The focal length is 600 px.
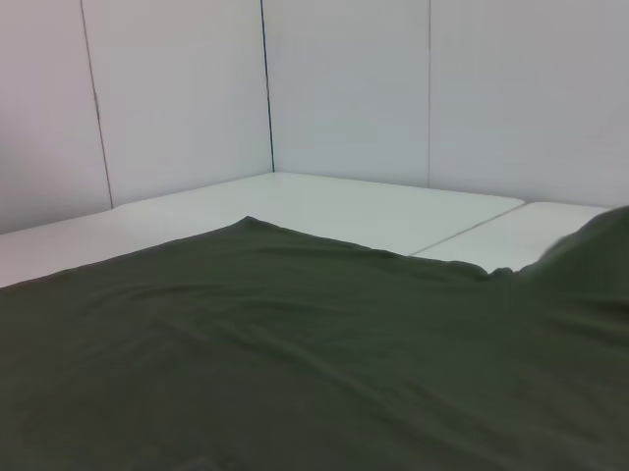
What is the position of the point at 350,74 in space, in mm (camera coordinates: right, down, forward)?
(80, -310, 1121)

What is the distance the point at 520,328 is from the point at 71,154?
2.525 ft

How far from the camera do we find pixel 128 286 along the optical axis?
0.65 meters

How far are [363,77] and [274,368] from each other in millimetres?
770

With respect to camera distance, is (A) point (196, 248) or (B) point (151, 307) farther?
(A) point (196, 248)

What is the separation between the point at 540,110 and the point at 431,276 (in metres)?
0.43

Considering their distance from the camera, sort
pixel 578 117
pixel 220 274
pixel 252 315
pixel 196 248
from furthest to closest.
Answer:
pixel 578 117
pixel 196 248
pixel 220 274
pixel 252 315

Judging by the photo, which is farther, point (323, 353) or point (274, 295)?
point (274, 295)

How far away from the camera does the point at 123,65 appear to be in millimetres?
1022

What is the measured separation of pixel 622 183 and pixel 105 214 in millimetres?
793

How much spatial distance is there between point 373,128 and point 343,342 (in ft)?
2.29

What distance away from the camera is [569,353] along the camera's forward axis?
45.9 cm

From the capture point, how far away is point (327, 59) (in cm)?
114.4

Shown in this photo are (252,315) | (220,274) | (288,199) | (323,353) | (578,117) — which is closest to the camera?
(323,353)

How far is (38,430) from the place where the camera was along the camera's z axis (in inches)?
15.68

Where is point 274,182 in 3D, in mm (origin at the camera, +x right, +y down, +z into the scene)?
(-65, -114, 1190)

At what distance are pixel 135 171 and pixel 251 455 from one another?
802 millimetres

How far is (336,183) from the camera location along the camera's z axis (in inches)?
45.24

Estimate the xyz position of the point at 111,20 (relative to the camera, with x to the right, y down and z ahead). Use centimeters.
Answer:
(-32.2, -36.2, 99.5)

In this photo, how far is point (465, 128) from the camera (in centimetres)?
100.3

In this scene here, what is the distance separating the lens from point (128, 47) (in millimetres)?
1024

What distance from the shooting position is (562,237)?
75.2 centimetres

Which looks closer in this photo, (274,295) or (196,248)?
(274,295)
